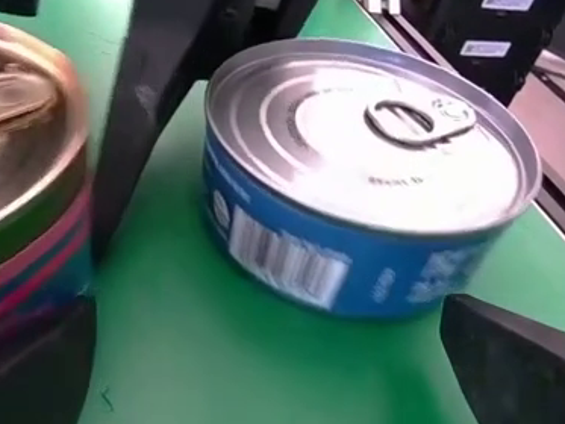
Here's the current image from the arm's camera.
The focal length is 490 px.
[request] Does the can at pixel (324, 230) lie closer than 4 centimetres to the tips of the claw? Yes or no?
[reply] yes
